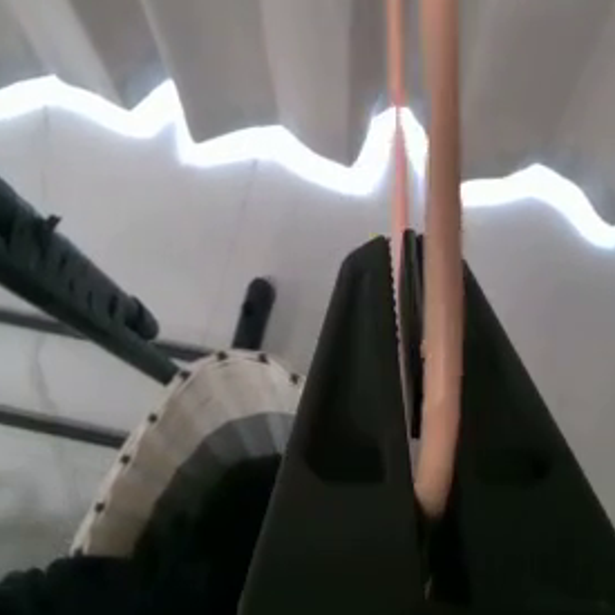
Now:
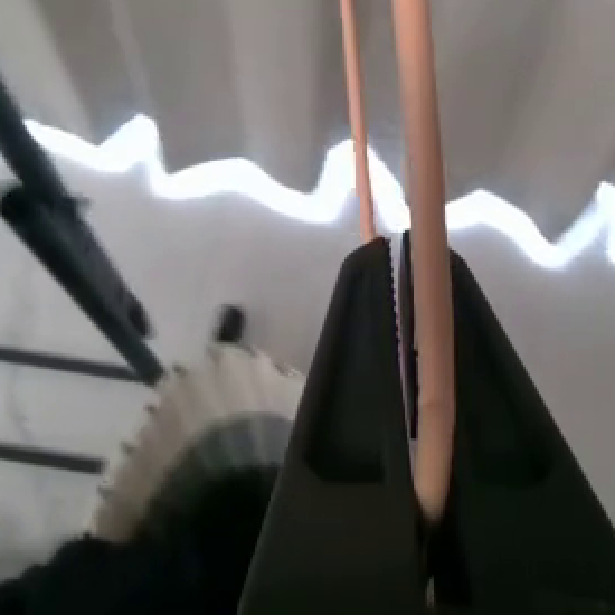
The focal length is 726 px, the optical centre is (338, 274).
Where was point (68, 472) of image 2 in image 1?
[89, 445]
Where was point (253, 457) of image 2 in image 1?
[273, 450]
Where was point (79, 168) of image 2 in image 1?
[104, 133]
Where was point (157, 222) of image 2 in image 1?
[184, 191]
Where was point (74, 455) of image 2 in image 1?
[96, 428]
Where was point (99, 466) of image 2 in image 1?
[122, 440]
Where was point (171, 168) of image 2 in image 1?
[198, 137]
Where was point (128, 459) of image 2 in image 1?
[127, 468]
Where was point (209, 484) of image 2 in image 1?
[226, 477]
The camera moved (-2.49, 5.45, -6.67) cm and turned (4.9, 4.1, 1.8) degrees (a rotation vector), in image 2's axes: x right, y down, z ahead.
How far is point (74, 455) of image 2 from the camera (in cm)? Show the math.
In image 1: (96, 428)
Lens distortion: small
With the camera's turn undone = (96, 428) rotated by (-4.9, -4.1, -1.8) degrees = (37, 508)
Disparity in y = 508 − 455 = 53 px
Pixels from centre = 508 − 274 = 234 px
Depth = (focal length × move down − pixels from centre × move ahead) / disparity = (726 × 5.45 − 234 × (-6.67)) / 53 = (3956.7 − (-1560.78)) / 53 = 5517.48 / 53 = 104.1 cm
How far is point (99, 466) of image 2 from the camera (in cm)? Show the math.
In image 1: (122, 440)
Lens distortion: small
With the camera's turn undone = (122, 440) rotated by (-4.9, -4.1, -1.8) degrees = (65, 520)
Disparity in y = 520 − 466 = 54 px
Pixels from centre = 520 − 274 = 246 px
Depth = (focal length × move down − pixels from centre × move ahead) / disparity = (726 × 5.45 − 246 × (-6.67)) / 54 = (3956.7 − (-1640.82)) / 54 = 5597.52 / 54 = 103.7 cm
